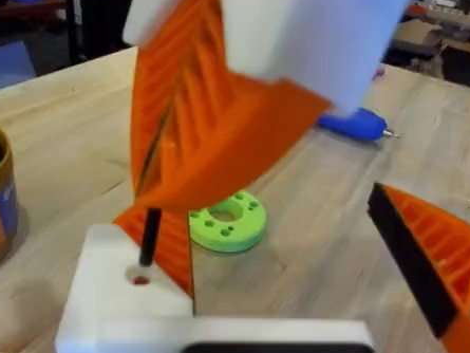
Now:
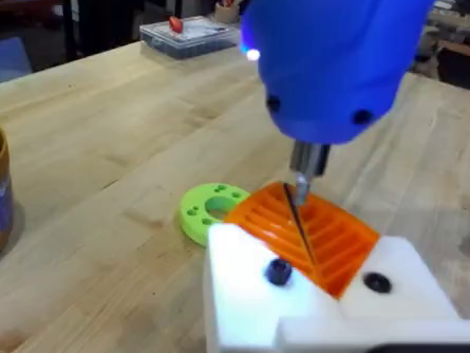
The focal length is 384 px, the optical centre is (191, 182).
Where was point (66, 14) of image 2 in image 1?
[69, 18]
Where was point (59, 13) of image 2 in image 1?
[62, 17]
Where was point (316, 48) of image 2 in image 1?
moved
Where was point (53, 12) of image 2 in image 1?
[56, 16]
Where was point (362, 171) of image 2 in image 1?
[365, 172]
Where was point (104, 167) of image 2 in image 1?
[107, 170]
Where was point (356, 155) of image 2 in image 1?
[359, 156]
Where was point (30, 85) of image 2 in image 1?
[33, 89]
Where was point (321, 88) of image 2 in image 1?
moved
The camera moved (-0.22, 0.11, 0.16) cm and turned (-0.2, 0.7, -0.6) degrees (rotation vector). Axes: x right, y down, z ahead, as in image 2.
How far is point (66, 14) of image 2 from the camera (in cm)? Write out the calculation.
In image 1: (69, 18)
Lens distortion: small
Without the rotation = (69, 18) rotated by (0.2, -0.7, 0.6) degrees = (65, 14)
Disparity in x = 65 - 66 = -1 px, too small to triangulate
Depth by eye ≈ 271.9 cm
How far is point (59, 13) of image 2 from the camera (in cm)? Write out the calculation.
In image 1: (62, 17)
Lens distortion: small
Without the rotation = (62, 17) rotated by (0.2, -0.7, 0.6) degrees = (58, 13)
Disparity in x = 58 - 59 = -1 px, too small to triangulate
Depth by eye ≈ 340.3 cm
